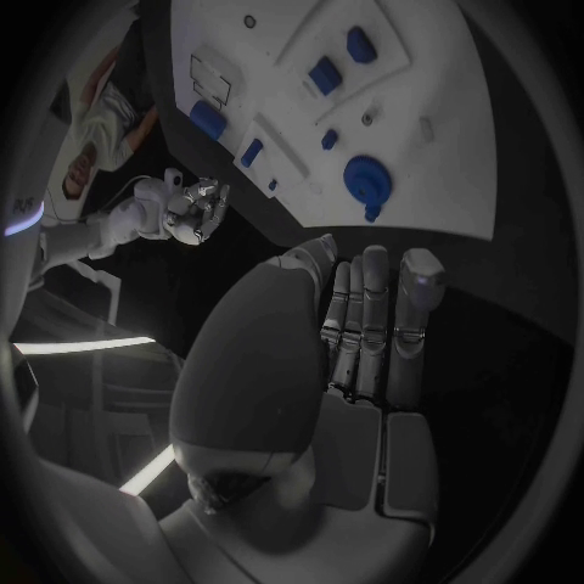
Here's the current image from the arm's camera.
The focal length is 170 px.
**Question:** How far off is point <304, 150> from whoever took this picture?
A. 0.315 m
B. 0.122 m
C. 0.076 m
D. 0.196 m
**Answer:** D

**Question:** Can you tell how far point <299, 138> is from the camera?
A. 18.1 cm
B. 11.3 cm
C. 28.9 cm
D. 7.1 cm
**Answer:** A

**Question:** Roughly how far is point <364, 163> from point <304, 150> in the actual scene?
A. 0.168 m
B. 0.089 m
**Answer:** B

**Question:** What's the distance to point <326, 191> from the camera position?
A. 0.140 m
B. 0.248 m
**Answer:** B

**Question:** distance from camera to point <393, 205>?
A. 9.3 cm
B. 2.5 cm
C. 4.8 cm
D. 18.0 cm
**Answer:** D

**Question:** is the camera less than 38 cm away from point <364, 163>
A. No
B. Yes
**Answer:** B

